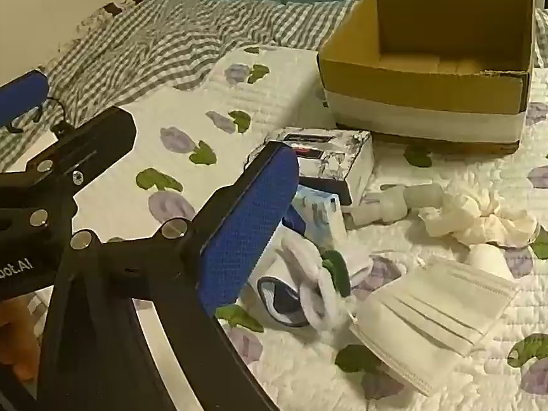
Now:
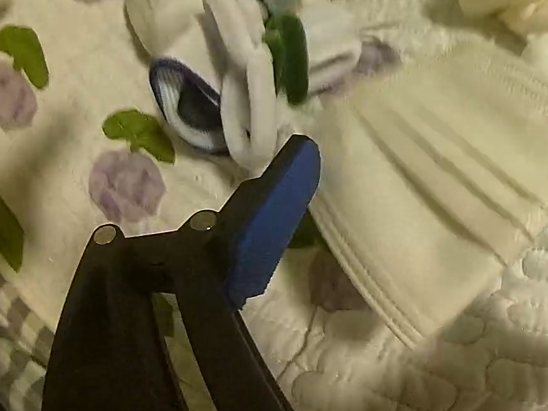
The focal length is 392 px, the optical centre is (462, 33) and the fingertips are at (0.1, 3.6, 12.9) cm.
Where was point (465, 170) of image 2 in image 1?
[439, 321]
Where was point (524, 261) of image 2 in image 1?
[485, 365]
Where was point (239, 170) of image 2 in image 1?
[312, 333]
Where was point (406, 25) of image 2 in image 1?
[397, 249]
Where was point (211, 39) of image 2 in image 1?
[289, 264]
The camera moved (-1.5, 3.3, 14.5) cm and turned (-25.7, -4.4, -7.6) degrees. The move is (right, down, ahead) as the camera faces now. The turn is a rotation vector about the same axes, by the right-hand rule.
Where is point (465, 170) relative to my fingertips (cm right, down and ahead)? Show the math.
Match in image 1: (439, 321)
Lens distortion: too large to triangulate
Depth ≈ 10.9 cm
Right of the camera ≈ 0.1 cm
Down from the camera ≈ 4.0 cm
Offset = (right, down, depth) - fingertips = (0.1, 4.0, 10.9) - (0.1, 3.6, 12.9) = (0.0, 0.4, -2.0) cm
If I closed now, would that point be between the fingertips? yes
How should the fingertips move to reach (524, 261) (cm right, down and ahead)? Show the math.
Match in image 1: (485, 365)
Lens distortion: too large to triangulate
Depth ≈ 14.0 cm
Right of the camera ≈ 2.6 cm
Down from the camera ≈ 9.4 cm
Offset = (right, down, depth) - fingertips = (2.6, 9.4, 14.0) - (0.1, 3.6, 12.9) = (2.5, 5.8, 1.1) cm
If I closed now, would that point be between the fingertips? no
